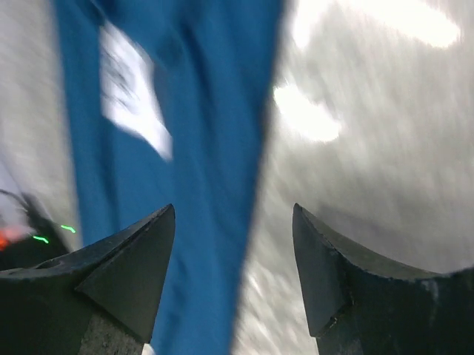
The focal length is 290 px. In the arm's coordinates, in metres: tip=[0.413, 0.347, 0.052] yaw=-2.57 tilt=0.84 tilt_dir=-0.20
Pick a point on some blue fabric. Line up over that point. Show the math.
Blue fabric: pixel (211, 47)
Where the gripper would land: (266, 194)
Error right in the image ≈ -0.030 m
Error up in the image ≈ 0.081 m
Image right, in the arm's axes = (cos(yaw), sin(yaw)) = (cos(-2.57), sin(-2.57)) = (-0.841, -0.541)
Image up, in the arm's axes = (-sin(yaw), cos(yaw)) = (0.541, -0.841)
Move = error right × image right + error up × image up = -0.030 × (-0.841, -0.541) + 0.081 × (0.541, -0.841) = (0.069, -0.052) m
Goal = tip + move = (0.413, 0.347) + (0.069, -0.052) = (0.482, 0.295) m
Distance to move = √(0.069² + (-0.052)²) = 0.086 m
Lined up already (within 0.02 m)? 0.086 ≥ 0.02, so no
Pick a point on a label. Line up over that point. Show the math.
Label: pixel (130, 105)
Where the gripper would land: (266, 194)
Error right in the image ≈ -0.128 m
Error up in the image ≈ 0.045 m
Image right, in the arm's axes = (cos(yaw), sin(yaw)) = (cos(-2.57), sin(-2.57)) = (-0.841, -0.541)
Image up, in the arm's axes = (-sin(yaw), cos(yaw)) = (0.541, -0.841)
Move = error right × image right + error up × image up = -0.128 × (-0.841, -0.541) + 0.045 × (0.541, -0.841) = (0.132, 0.031) m
Goal = tip + move = (0.413, 0.347) + (0.132, 0.031) = (0.545, 0.378) m
Distance to move = √(0.132² + 0.031²) = 0.136 m
Lined up already (within 0.02 m)? 0.136 ≥ 0.02, so no
